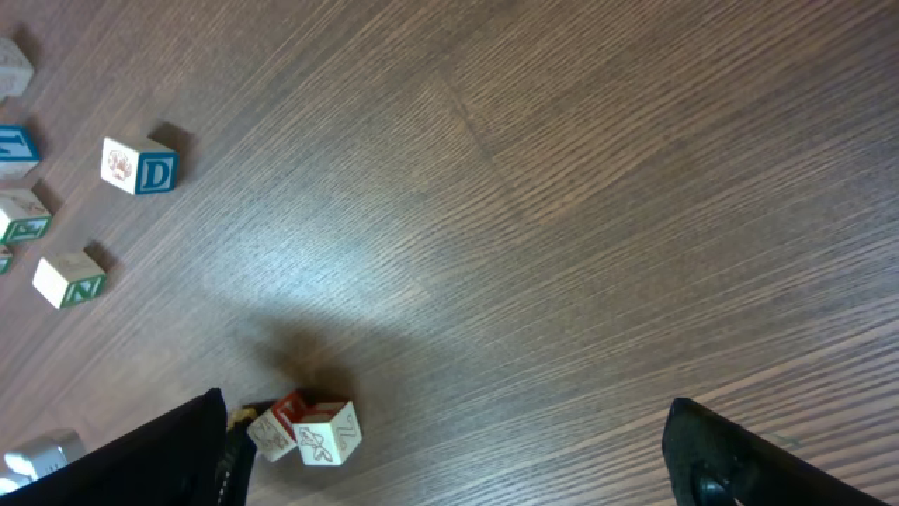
Q: Which one, the pale wooden cube near <326, 430> or the green-faced cube near <70, 279>, is not the leftmost of the two?
(a) the pale wooden cube
(b) the green-faced cube
A: a
Q: If this image were spun half a turn, would the gripper appear left of the green-faced cube near <70, 279>?
(a) no
(b) yes
A: b
Q: Suppose the image is a map with north at the bottom. Is the pale wooden cube near <326, 430> north of the green-faced cube near <70, 279>?
(a) yes
(b) no
A: a
